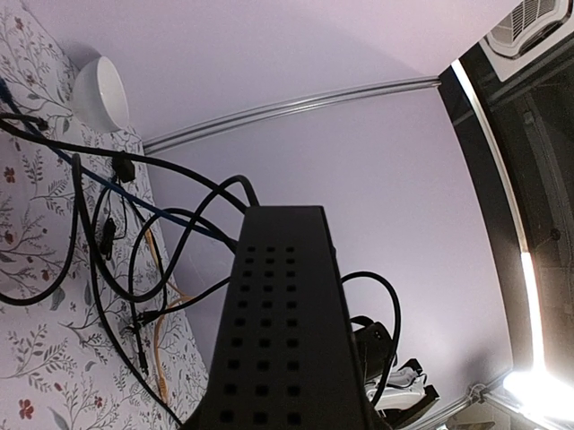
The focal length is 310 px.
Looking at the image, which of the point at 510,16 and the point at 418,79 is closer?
the point at 418,79

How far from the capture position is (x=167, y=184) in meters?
0.76

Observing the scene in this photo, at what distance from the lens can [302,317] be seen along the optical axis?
0.06m

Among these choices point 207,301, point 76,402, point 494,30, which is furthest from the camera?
point 494,30

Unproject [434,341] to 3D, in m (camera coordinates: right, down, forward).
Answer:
(0.453, 0.395, 0.787)

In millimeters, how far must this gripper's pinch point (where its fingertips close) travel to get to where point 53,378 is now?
236

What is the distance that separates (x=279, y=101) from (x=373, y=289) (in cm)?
57.4

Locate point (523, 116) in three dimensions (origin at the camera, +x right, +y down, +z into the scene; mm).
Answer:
(1879, -738, 1816)

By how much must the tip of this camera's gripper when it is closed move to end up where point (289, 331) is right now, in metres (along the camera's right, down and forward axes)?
(0.001, -0.027, -0.033)

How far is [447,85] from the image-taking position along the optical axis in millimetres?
2301

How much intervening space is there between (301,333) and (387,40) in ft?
2.38

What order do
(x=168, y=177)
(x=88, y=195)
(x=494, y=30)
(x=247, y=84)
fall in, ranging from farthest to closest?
(x=494, y=30) → (x=168, y=177) → (x=247, y=84) → (x=88, y=195)

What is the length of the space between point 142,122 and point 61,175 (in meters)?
0.40

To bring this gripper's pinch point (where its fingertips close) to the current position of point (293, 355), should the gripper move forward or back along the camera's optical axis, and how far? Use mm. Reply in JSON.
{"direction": "back", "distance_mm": 38}

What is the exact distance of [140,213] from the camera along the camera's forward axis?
55.4cm

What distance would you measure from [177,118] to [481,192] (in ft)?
8.25

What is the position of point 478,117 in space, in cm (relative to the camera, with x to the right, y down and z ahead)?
(140.9, -67.4, 184.2)

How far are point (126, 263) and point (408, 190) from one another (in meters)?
0.76

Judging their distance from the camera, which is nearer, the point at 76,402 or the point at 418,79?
the point at 76,402

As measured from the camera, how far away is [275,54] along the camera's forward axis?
56.1 cm

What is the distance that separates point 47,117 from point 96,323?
0.25 metres

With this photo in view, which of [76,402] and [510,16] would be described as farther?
[510,16]

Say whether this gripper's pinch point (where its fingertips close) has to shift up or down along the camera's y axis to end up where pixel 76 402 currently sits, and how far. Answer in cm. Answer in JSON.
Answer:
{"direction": "down", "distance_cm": 12.4}

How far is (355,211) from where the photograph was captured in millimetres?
818

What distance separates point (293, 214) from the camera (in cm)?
9.7

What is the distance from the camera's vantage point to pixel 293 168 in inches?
31.99

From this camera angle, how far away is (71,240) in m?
0.28
